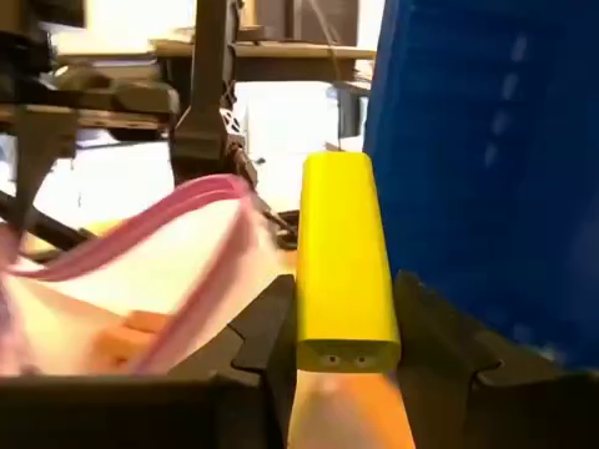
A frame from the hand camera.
Going straight from point (436, 331) to the lime yellow-green block @ (346, 263) covers 0.034 meters.
Seen from the camera, of the lime yellow-green block @ (346, 263) and point (256, 358) the further one is the lime yellow-green block @ (346, 263).
Between point (49, 157) and point (368, 327), the one closer to the camera is point (368, 327).
From the viewpoint of this photo, point (41, 135) is 0.211 meters away.
Out of point (402, 205) and point (290, 303), closest to the camera is point (290, 303).
